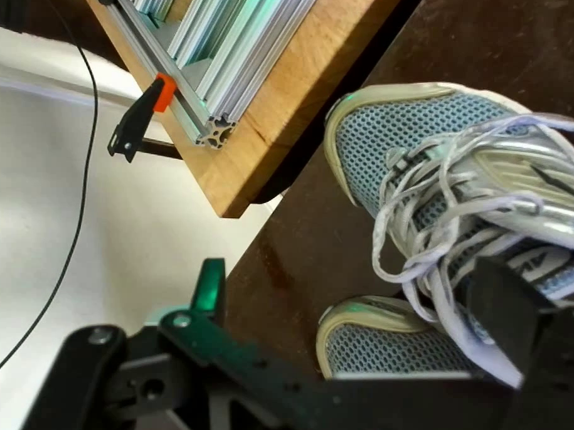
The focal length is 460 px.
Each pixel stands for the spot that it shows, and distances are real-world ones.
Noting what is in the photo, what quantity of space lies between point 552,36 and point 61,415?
309 mm

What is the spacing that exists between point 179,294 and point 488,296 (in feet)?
2.617

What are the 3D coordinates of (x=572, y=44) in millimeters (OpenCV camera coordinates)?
(161, -97, 269)

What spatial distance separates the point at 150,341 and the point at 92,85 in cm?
137.8

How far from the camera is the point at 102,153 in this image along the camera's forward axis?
3.613ft

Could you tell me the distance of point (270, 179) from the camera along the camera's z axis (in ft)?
1.621

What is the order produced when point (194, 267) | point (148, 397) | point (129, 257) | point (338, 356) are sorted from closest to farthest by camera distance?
point (148, 397)
point (338, 356)
point (129, 257)
point (194, 267)

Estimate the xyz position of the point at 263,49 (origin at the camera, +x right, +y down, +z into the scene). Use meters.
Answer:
(-0.022, -0.152, 0.422)

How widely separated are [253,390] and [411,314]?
0.220 metres

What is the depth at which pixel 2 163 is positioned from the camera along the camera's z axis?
2.881 feet

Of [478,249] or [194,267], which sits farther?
[194,267]

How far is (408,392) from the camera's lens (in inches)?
3.66

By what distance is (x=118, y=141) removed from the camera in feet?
1.622

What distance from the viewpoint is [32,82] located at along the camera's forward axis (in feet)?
3.768

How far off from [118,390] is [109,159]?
1.085m

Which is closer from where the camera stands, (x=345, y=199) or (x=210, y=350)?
(x=210, y=350)

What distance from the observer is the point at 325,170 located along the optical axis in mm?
382

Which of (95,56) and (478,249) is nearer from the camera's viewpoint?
(478,249)

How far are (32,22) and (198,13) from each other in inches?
33.10

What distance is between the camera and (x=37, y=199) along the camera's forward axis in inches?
33.87

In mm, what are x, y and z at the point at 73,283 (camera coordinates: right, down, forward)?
(-360, 116, 759)

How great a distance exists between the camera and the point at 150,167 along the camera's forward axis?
46.41 inches

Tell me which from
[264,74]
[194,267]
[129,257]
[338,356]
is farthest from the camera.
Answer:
[194,267]
